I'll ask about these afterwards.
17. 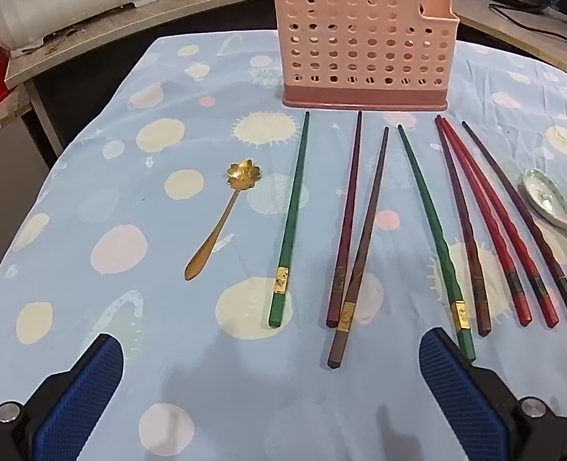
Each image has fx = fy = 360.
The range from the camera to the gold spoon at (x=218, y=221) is 0.27 m.
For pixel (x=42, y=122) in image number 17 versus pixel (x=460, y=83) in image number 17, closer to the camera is pixel (x=460, y=83) in image number 17.
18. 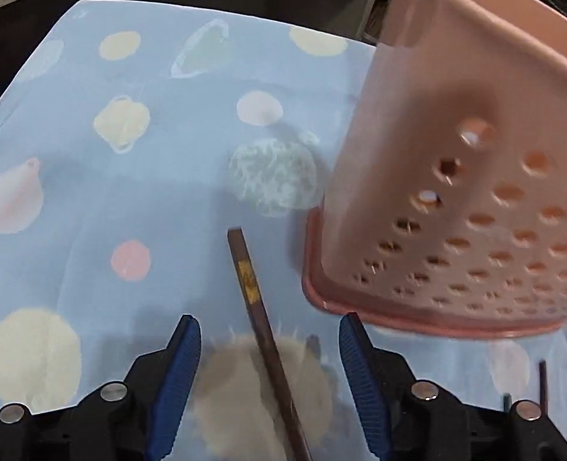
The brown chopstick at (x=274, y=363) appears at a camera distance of 0.16 m.
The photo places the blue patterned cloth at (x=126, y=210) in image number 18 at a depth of 0.18 m.
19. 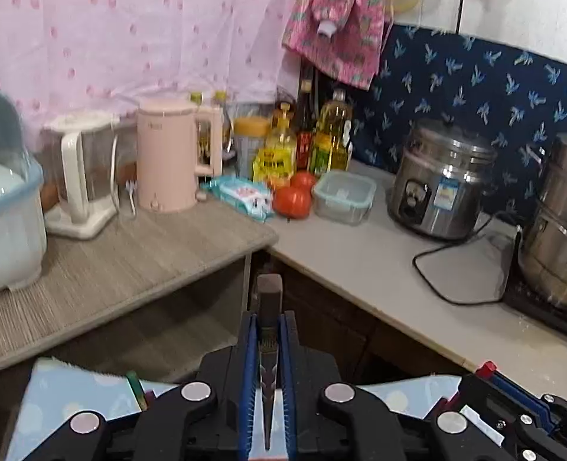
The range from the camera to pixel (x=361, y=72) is 1.08 m.
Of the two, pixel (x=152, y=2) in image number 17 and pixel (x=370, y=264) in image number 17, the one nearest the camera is pixel (x=370, y=264) in image number 17.
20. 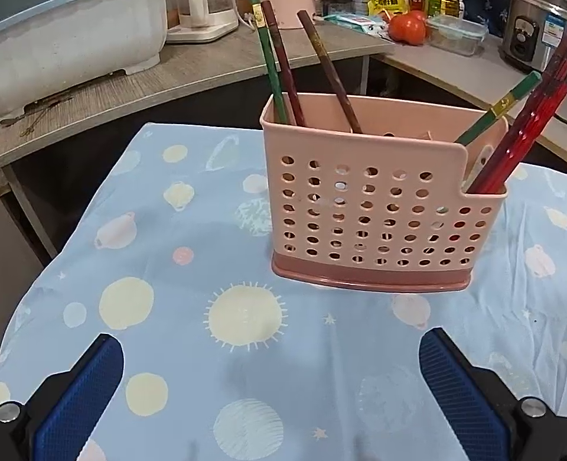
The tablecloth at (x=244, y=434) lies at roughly 0.22 m from the camera.
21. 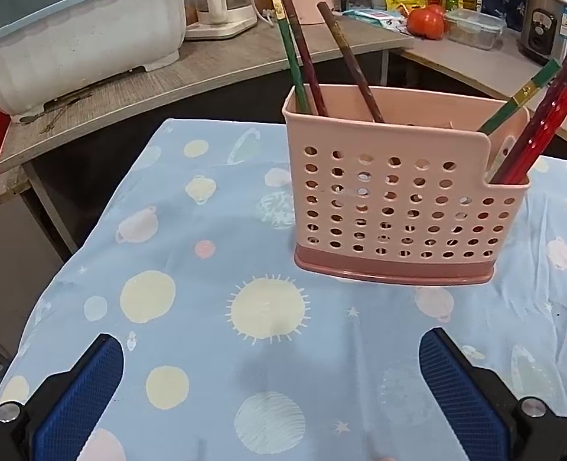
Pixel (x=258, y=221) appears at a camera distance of 0.37 m.
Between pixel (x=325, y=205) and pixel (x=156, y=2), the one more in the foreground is pixel (x=325, y=205).
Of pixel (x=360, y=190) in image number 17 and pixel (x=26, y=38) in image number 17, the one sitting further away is pixel (x=26, y=38) in image number 17.
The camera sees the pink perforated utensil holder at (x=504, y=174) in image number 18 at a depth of 0.08 m.
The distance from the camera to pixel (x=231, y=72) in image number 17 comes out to 0.44 m.
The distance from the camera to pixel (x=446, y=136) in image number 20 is 0.27 m.
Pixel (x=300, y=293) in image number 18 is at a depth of 0.17 m.
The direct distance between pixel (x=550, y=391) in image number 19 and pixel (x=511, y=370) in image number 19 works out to 0.10 m.
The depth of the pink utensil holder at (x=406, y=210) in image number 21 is 0.25 m.
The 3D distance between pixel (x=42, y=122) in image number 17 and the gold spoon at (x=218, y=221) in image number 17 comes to 0.53 m.
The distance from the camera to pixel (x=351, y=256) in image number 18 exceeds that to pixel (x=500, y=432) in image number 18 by 0.07 m.
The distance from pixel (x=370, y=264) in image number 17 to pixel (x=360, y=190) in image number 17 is 0.07 m.
